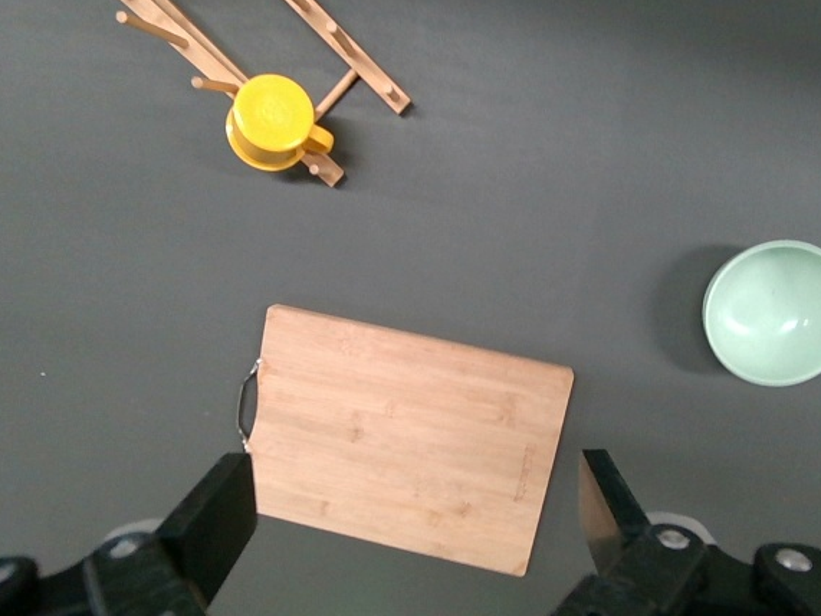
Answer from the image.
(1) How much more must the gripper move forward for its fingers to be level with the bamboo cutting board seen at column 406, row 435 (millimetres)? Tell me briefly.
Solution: The bamboo cutting board seen at column 406, row 435: 423 millimeters.
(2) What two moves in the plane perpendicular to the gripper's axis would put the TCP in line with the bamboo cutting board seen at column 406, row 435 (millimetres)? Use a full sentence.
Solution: Move the gripper 42 millimeters to the left and 146 millimeters down.
